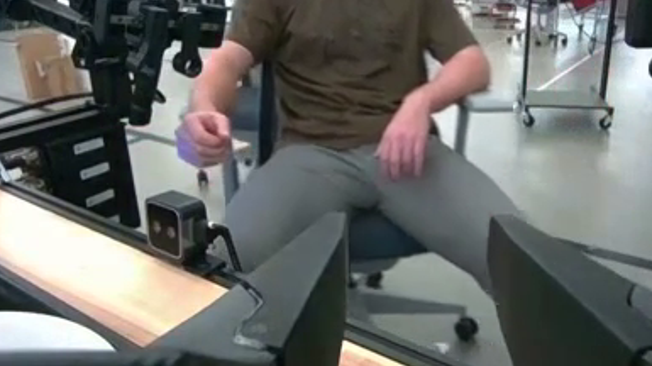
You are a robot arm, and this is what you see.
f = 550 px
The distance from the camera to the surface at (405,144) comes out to 818 millimetres.
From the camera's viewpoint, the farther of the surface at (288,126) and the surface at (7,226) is the surface at (288,126).
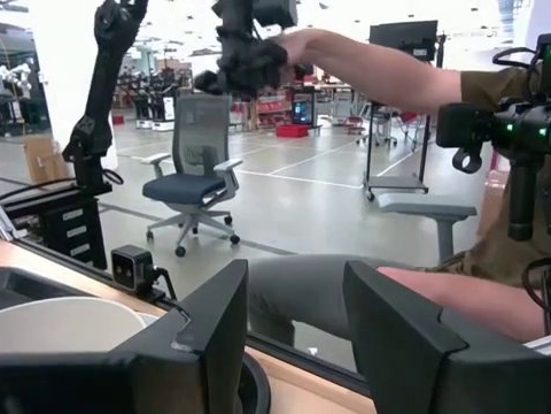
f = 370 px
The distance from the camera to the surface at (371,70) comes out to 568 millimetres.
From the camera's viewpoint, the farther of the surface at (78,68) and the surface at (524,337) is the surface at (78,68).
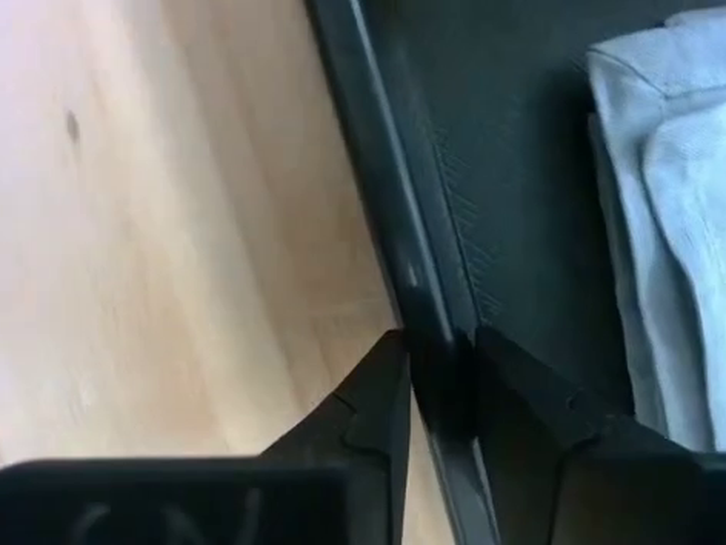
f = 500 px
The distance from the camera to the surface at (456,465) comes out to 102 millimetres.
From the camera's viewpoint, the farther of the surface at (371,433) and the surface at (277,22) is the surface at (277,22).
